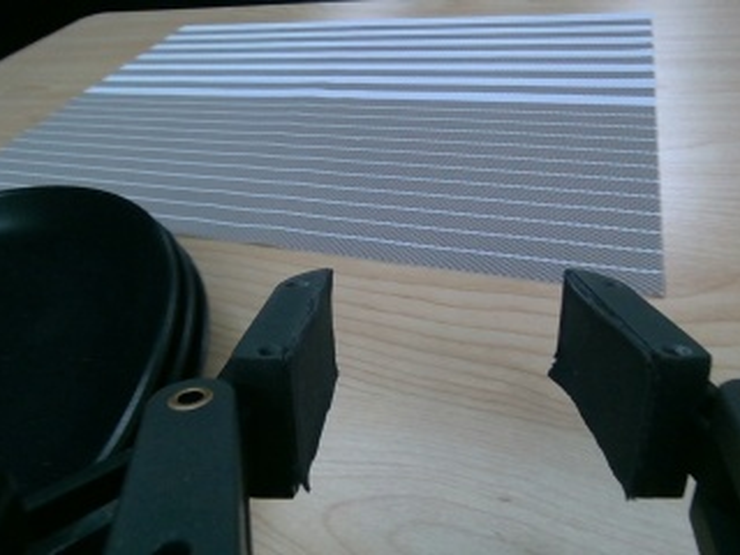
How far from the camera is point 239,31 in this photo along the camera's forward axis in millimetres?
498

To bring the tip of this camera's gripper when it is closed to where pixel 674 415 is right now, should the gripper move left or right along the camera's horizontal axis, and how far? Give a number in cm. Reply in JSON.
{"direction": "right", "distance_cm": 2.7}

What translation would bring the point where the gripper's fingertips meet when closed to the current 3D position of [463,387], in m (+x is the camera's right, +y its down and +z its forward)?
(0.017, 0.033, 0.066)

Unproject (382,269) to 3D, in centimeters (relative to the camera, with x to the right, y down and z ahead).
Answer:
(0.6, -0.4, 22.7)

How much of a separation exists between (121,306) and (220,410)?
146 millimetres

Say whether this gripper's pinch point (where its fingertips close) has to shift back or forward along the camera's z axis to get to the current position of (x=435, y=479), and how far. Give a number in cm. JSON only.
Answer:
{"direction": "forward", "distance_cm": 4.5}

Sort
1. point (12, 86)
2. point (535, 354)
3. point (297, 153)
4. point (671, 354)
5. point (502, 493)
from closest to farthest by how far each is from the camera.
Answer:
point (671, 354)
point (502, 493)
point (535, 354)
point (297, 153)
point (12, 86)

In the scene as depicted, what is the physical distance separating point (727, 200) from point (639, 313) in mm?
186

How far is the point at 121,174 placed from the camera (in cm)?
33.3

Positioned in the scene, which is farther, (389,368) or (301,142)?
(301,142)

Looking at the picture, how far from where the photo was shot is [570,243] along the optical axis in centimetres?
21.6

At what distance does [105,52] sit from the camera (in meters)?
0.52

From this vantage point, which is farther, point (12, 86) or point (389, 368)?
point (12, 86)

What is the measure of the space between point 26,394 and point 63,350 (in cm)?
1.8

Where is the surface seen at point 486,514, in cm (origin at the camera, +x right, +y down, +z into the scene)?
(3.5, 7.0, 14.6)

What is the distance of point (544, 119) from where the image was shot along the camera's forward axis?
0.29 metres

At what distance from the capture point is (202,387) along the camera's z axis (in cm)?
7.2

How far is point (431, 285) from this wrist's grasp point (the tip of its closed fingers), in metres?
0.10

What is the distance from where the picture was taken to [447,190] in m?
0.26

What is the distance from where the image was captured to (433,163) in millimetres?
278

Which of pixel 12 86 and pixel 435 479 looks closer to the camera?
pixel 435 479

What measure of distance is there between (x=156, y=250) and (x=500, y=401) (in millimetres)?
136

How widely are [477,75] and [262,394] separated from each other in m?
0.33

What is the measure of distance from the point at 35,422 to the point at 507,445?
15.5 centimetres

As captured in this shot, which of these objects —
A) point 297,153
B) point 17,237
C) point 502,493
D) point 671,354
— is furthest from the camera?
point 297,153

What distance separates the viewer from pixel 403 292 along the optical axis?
21.5 cm

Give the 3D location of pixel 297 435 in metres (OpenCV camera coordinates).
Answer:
(-0.011, 0.024, 0.076)
